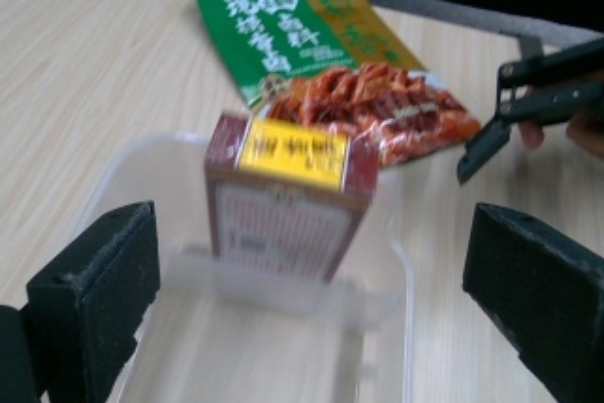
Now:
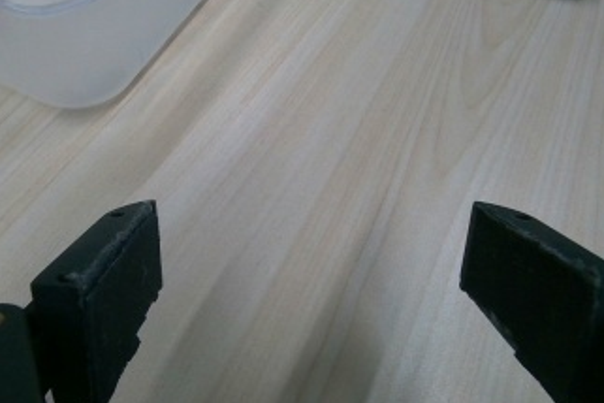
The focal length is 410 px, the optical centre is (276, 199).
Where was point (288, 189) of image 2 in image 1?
out of view
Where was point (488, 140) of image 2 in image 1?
out of view
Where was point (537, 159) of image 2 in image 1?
out of view
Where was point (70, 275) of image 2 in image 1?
on the gripper
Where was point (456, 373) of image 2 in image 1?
out of view
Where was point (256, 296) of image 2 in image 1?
out of view
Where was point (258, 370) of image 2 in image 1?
out of view
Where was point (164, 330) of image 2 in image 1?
out of view
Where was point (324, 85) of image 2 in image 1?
out of view
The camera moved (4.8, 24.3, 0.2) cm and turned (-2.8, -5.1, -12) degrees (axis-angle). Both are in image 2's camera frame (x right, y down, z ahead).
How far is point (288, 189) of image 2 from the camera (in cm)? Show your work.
In image 1: out of view, so can't triangulate
Depth by eye ≈ 14.9 cm
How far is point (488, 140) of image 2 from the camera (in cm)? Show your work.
In image 1: out of view, so can't triangulate
Depth by eye ≈ 16.8 cm
